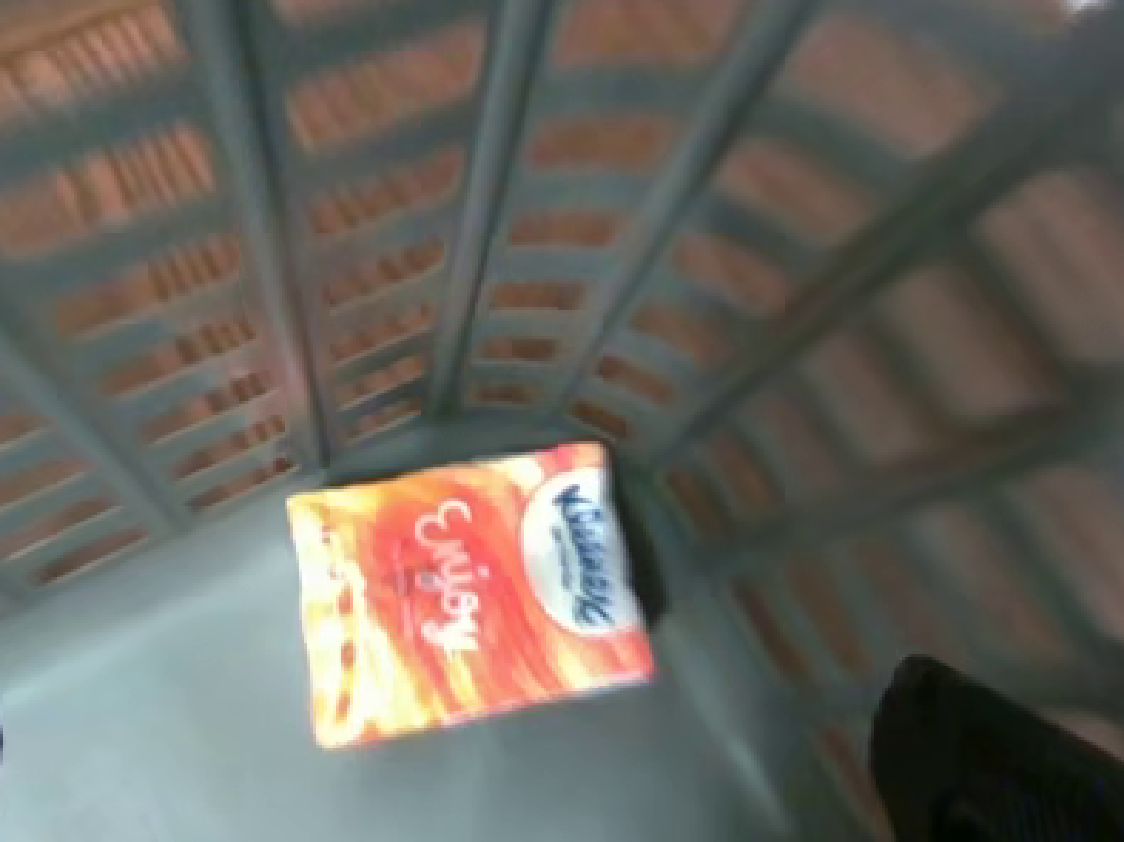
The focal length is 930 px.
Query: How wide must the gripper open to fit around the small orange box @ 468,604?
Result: 2.9 inches
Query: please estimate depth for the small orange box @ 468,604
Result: 8.0 inches
